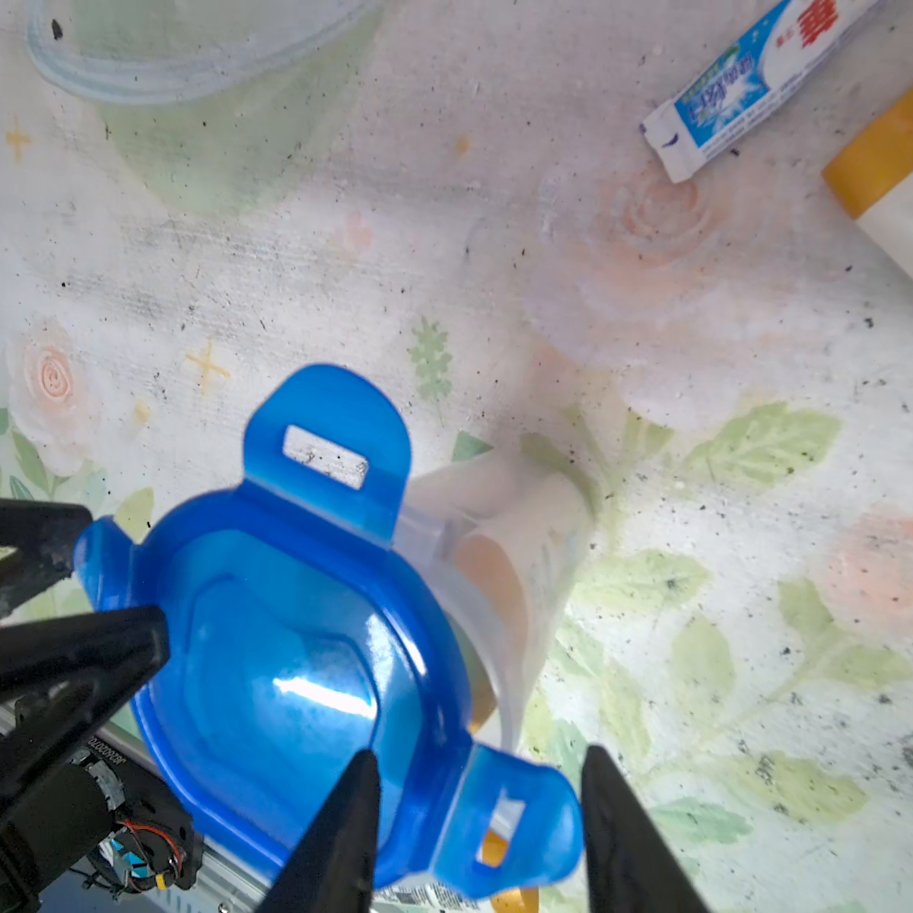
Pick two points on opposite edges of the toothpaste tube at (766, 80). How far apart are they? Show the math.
Actual size ≈ 2.5 cm
Edges: (734, 43), (785, 102)
Size in pixels = √((785 - 734)² + (102 - 43)²) = 78 px
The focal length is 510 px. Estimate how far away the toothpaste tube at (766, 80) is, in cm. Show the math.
Depth = focal length · actual size / size in pixels = 510 · 2.5 / 78 = 16.3 cm
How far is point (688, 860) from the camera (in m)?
0.244
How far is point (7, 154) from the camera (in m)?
0.319
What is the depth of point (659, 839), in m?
0.071
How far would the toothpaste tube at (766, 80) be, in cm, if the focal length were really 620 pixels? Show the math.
Depth = focal length · actual size / size in pixels = 620 · 2.5 / 78 = 19.9 cm
